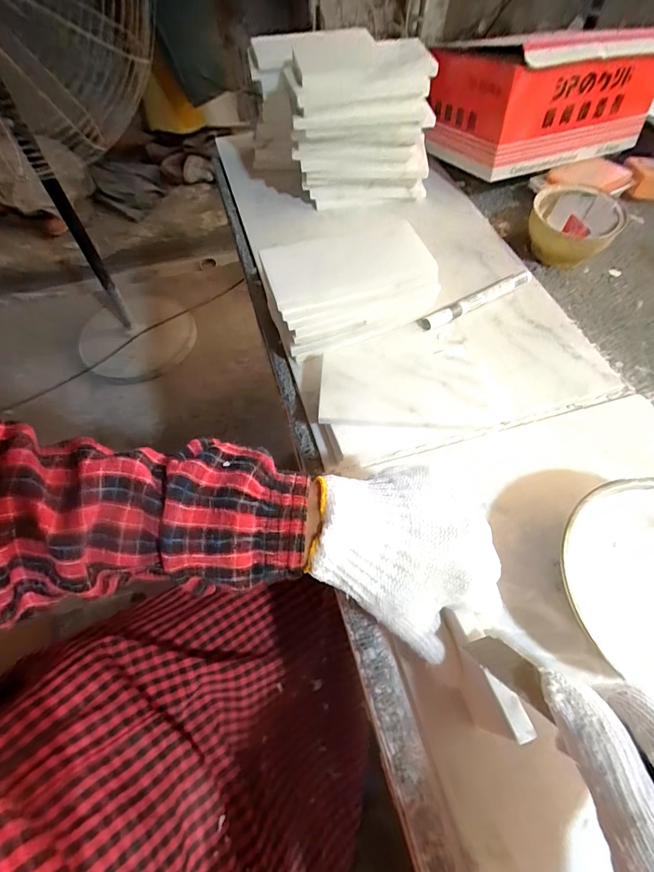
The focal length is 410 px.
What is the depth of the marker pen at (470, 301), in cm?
44.1
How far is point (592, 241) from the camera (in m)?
0.454
